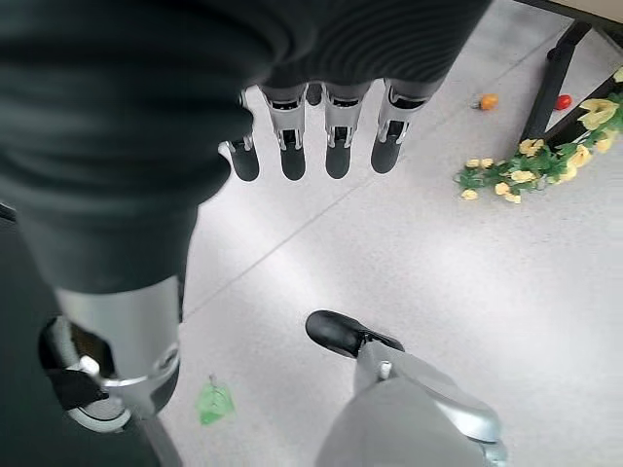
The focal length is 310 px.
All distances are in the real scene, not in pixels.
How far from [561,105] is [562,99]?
1.1 centimetres

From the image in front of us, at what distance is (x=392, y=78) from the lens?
0.284ft

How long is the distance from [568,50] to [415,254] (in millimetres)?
502

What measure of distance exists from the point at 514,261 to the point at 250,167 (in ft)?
1.971

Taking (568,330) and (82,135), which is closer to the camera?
(82,135)

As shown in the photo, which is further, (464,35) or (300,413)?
(300,413)

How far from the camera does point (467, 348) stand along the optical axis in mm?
558

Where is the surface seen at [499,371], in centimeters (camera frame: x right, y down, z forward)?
(35.8, 21.8, 54.4)

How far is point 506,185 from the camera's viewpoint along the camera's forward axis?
0.564 meters

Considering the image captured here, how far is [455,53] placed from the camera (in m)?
0.082

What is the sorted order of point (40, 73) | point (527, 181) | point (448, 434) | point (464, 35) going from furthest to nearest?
point (527, 181) → point (448, 434) → point (464, 35) → point (40, 73)

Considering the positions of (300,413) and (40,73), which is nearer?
(40,73)

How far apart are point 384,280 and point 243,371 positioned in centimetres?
32.4

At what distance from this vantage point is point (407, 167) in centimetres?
64.1

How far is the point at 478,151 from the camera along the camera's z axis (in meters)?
0.627

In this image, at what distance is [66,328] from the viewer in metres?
0.609

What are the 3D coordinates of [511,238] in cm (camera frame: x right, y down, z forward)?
(40.8, -1.7, 58.7)

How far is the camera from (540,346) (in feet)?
1.784

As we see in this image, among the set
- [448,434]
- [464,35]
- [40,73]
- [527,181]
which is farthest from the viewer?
[527,181]

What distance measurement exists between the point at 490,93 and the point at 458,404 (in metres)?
0.646

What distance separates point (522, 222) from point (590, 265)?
0.135m

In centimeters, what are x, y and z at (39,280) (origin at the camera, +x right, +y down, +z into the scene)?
(-53.9, 6.9, 64.7)

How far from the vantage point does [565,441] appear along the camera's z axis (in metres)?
0.510
